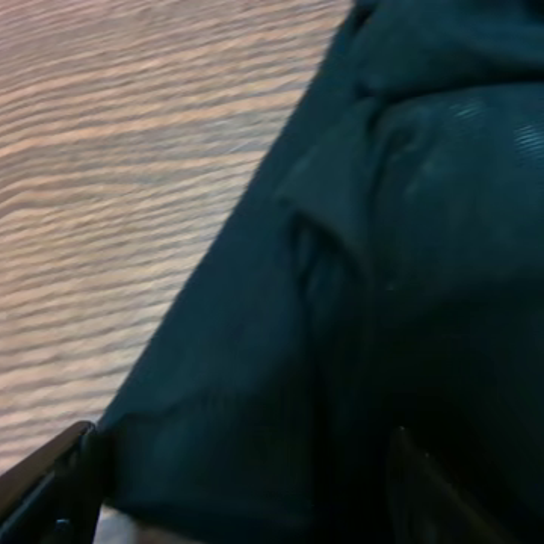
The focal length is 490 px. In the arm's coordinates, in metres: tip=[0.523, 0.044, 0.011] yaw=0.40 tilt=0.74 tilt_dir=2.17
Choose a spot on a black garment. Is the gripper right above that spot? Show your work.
Black garment: at (461, 281)
Spot straight below the gripper: (248, 447)
Offset right in the picture: about 0.042 m
Offset up in the picture: about 0.031 m
Picture right, in the arm's axes = (cos(yaw), sin(yaw)) = (cos(0.40), sin(0.40)) = (0.921, 0.389)
Picture up, in the arm's axes = (-sin(yaw), cos(yaw)) = (-0.389, 0.921)
Move = offset right * picture right + offset up * picture up = 0.042 * (0.921, 0.389) + 0.031 * (-0.389, 0.921) = (0.027, 0.045) m
Target = tip + move = (0.523, 0.044) + (0.027, 0.045) = (0.550, 0.089) m
Length of the move = sqrt(0.027^2 + 0.045^2) = 0.052 m
Lined up (within 0.02 m)? 0.052 >= 0.02, so no
